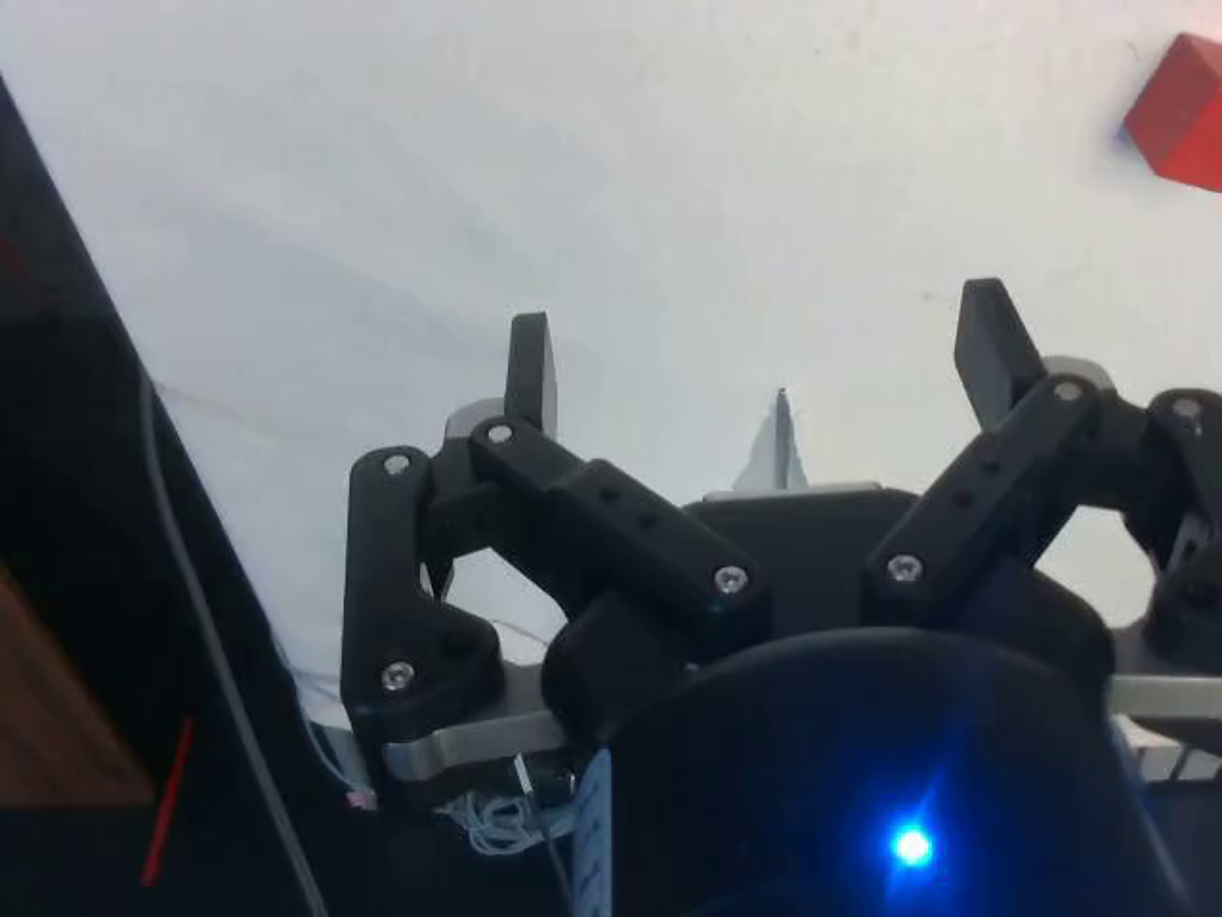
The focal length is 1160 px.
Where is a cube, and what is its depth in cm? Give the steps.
Position in the image: (1186, 117)
Opposite edges: (1172, 41), (1172, 180)
Size in pixels = 180 - 41 = 139 px
Physical size: about 6.7 cm
Depth = focal length * physical size / size in pixels = 1160 * 6.7 / 139 = 55.9 cm
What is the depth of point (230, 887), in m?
1.129
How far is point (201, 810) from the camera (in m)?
1.156
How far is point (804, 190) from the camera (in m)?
0.605
